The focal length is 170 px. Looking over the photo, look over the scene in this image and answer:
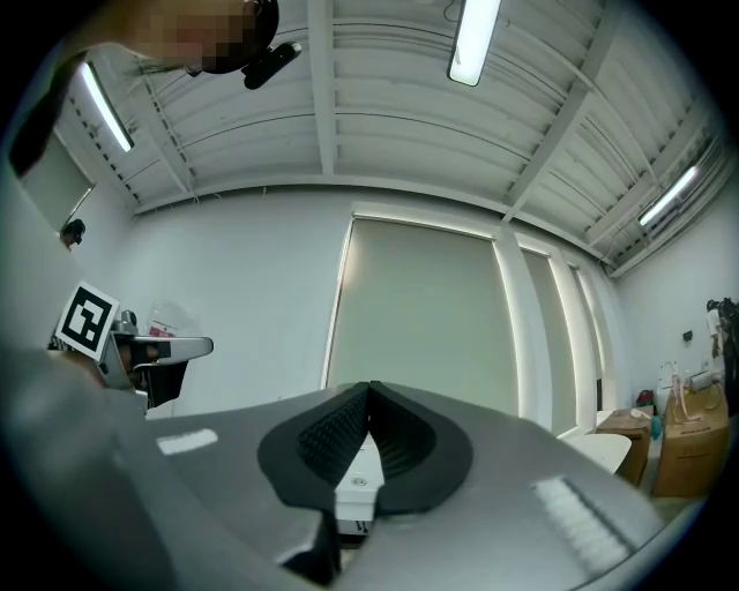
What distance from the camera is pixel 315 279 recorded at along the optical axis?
1.17 meters

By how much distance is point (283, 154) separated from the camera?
133.0cm

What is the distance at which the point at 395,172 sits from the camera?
149.6cm

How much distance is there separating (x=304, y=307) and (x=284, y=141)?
5.127ft

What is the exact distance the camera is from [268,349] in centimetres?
95.2

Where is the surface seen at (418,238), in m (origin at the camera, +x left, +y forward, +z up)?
(-0.469, 1.616, 0.544)

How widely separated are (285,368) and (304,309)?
377 mm

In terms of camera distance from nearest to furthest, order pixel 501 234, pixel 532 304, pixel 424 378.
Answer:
pixel 424 378 → pixel 532 304 → pixel 501 234

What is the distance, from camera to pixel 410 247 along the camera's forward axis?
1.56 metres

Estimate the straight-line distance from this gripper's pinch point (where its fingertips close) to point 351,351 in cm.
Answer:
108.8

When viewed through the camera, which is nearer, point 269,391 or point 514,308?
point 269,391

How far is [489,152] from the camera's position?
1158mm

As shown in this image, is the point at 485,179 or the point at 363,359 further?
the point at 485,179

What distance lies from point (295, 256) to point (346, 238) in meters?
0.45

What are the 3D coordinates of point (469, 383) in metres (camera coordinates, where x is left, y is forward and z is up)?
(-0.718, 1.088, -0.647)

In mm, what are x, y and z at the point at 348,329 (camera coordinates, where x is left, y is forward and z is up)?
(153, 1201, -245)

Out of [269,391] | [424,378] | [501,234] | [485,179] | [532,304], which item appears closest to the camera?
[269,391]

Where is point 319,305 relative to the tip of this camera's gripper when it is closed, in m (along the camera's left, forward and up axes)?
(0.320, 0.992, -0.017)

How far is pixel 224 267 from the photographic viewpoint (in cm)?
116.8

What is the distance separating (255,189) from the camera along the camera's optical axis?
63.25 inches

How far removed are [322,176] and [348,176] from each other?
23.8cm

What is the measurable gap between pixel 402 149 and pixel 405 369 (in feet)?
5.96

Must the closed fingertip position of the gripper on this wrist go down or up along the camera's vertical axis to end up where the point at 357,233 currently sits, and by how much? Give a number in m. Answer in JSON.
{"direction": "up", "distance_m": 0.620}

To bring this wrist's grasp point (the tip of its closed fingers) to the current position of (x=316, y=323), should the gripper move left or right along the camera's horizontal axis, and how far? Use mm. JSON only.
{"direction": "left", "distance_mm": 320}

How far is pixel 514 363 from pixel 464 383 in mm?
538

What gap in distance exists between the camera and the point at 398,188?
1.48 m

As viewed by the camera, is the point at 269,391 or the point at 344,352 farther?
the point at 344,352
